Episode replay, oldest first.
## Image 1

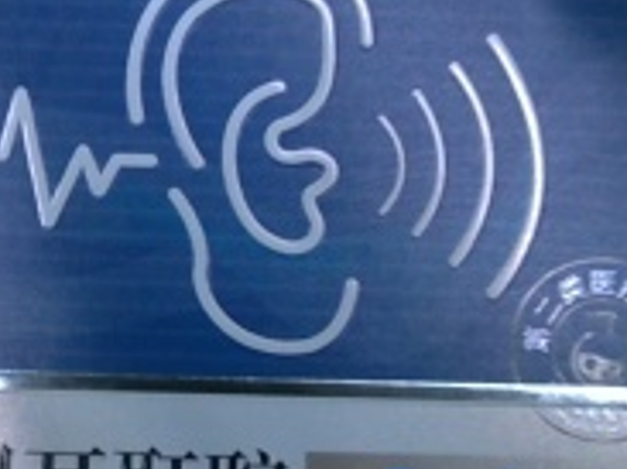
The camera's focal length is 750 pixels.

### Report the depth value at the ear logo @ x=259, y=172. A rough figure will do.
around 67 mm

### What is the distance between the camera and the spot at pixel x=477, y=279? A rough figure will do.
around 70 mm

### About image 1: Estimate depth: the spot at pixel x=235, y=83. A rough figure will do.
around 67 mm

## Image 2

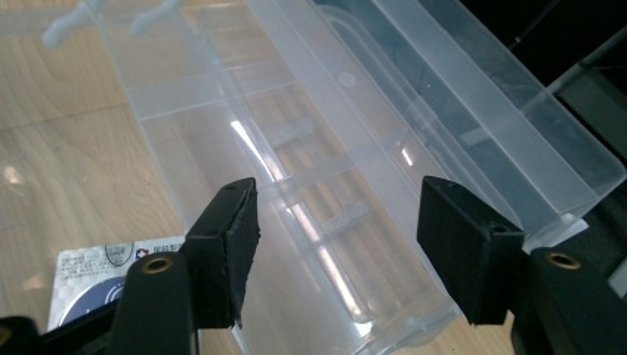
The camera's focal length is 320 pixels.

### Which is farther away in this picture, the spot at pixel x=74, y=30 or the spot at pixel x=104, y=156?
the spot at pixel x=74, y=30

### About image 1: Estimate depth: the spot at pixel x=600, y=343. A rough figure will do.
around 71 mm

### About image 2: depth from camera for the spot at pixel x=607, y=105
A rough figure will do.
around 1255 mm

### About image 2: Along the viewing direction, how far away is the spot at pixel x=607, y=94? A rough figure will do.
around 1247 mm

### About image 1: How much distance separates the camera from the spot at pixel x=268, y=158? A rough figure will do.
around 67 mm

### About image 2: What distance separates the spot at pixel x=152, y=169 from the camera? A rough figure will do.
around 298 mm

